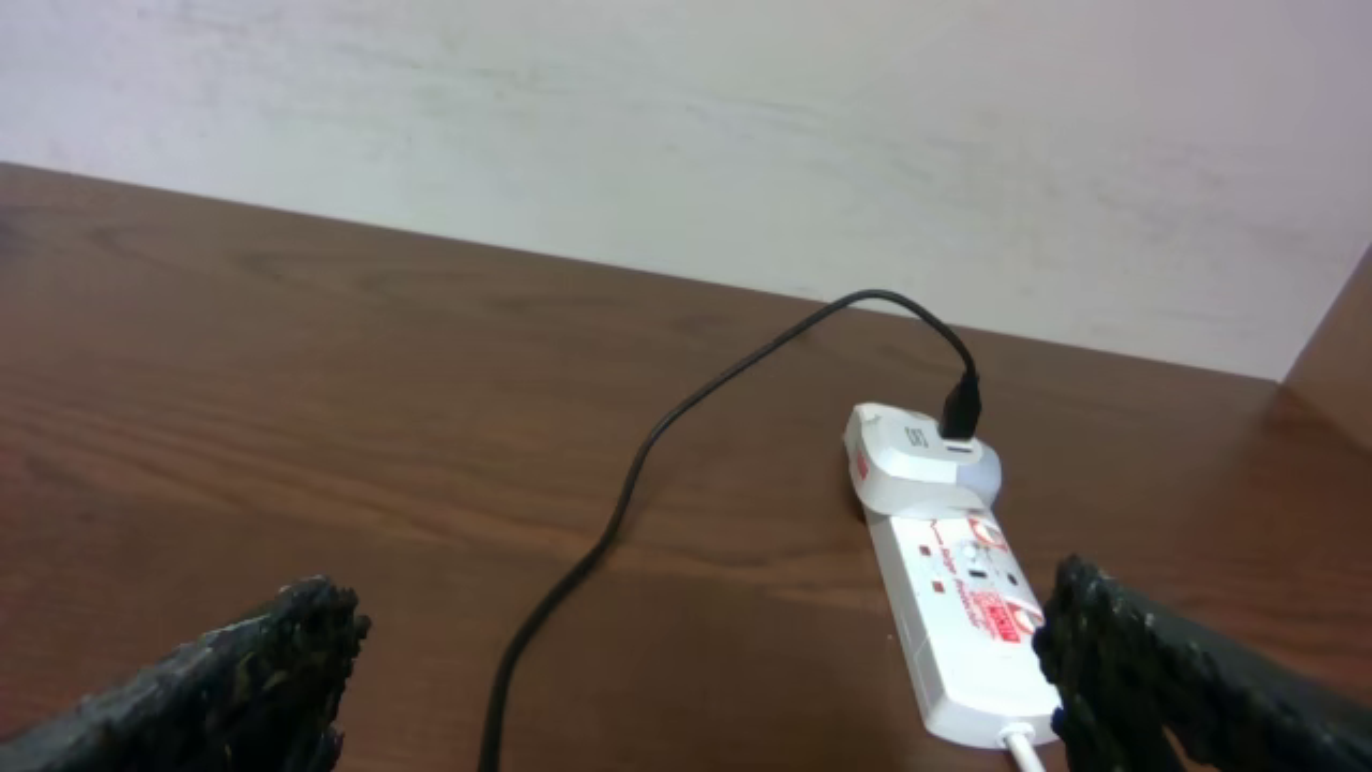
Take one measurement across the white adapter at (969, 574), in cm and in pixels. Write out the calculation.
Real span: about 6.2 cm
Endpoints: (891, 598), (1015, 561)
Apparent span = sqrt((1015 - 891)^2 + (598 - 561)^2) = 129 px
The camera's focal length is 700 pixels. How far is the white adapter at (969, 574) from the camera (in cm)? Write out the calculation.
Distance from the camera = focal length * real span / apparent span = 700 * 6.2 / 129 = 33.6 cm
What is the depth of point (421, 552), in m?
0.308
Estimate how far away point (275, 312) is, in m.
0.461
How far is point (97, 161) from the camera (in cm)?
58.7
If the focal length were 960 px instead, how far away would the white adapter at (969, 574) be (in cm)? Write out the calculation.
Distance from the camera = focal length * real span / apparent span = 960 * 6.2 / 129 = 46.1 cm
